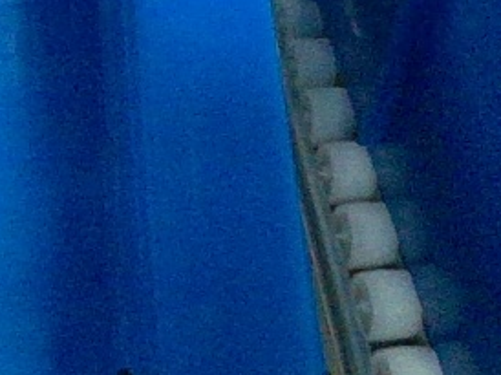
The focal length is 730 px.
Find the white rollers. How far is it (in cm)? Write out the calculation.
Position in the image: (394, 313)
Edge pixels: (382, 269), (393, 343)
Apparent size = sqrt((393 - 382)^2 + (343 - 269)^2) = 75 px
Physical size ≈ 3.1 cm
Depth = focal length * physical size / apparent size = 730 * 3.1 / 75 = 30.2 cm
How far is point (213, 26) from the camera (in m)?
0.09
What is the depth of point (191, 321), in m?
0.07
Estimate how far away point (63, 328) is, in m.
0.22
